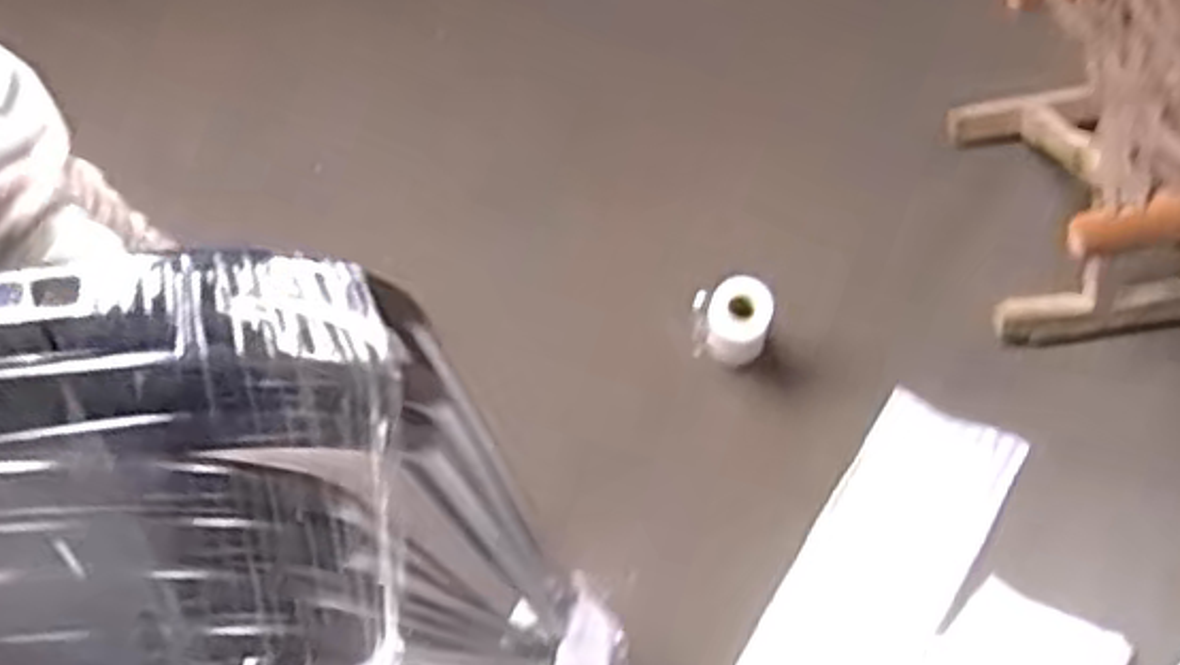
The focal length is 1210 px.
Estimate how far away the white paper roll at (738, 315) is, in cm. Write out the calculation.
Opposite edges: (738, 274), (738, 368)
Real span ≈ 8.5 cm
Apparent span = 368 − 274 = 94 px
Depth = focal length × real span ÷ apparent span = 1210 × 8.5 ÷ 94 = 109.4 cm
